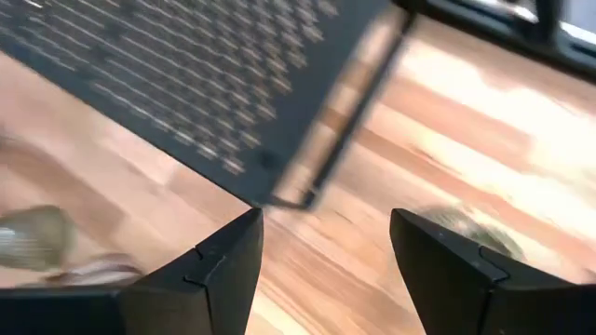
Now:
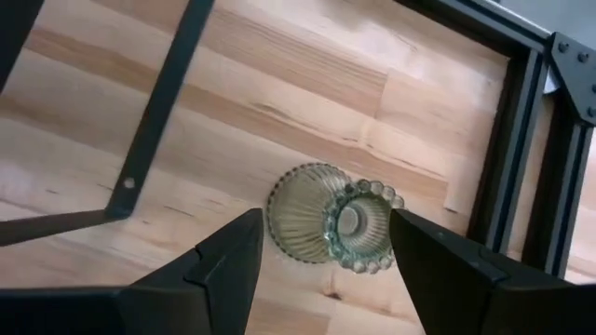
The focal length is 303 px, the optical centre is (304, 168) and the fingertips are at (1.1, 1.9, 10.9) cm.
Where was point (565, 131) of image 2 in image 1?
out of view
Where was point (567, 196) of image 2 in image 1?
out of view
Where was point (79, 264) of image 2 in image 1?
[276, 236]
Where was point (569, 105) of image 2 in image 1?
out of view
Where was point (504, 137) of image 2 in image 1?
out of view
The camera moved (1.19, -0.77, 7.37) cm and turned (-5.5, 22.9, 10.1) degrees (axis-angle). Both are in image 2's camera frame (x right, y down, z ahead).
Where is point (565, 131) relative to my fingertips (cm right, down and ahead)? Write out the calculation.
In image 1: out of view, so can't triangulate
Depth ≈ 24.4 cm
Right of the camera ≈ 21.3 cm
Down from the camera ≈ -3.0 cm
Offset = (right, down, depth) - fingertips = (21.3, -3.0, 24.4) - (1.1, 1.9, 10.9) = (20.2, -4.9, 13.5) cm
Is that point where the fingertips would close? no
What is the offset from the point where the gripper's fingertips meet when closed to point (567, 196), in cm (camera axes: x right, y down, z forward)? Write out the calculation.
In image 1: out of view, so can't triangulate
Depth ≈ 23.8 cm
Right of the camera ≈ 21.0 cm
Down from the camera ≈ 2.3 cm
Offset = (right, down, depth) - fingertips = (21.0, 2.3, 23.8) - (1.1, 1.9, 10.9) = (19.9, 0.4, 12.9) cm
Is that point where the fingertips would close? no
